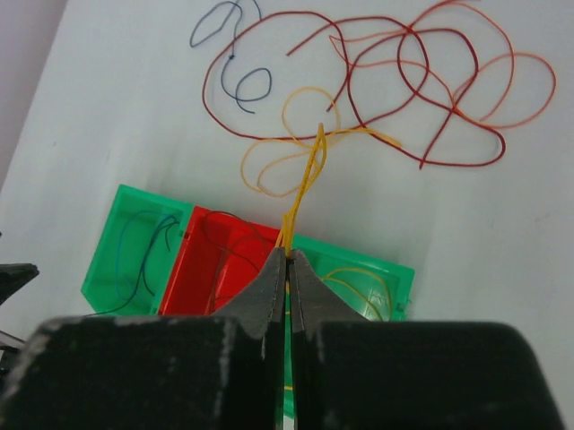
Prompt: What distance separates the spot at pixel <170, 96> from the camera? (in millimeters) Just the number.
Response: 547

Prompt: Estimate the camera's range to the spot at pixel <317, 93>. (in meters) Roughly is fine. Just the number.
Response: 0.46

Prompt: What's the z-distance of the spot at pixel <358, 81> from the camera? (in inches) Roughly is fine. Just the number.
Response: 17

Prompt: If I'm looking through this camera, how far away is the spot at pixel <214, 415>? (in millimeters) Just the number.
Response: 30

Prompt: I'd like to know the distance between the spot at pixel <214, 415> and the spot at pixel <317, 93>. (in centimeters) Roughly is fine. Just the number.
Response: 46

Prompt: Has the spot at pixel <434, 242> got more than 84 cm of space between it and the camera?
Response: no

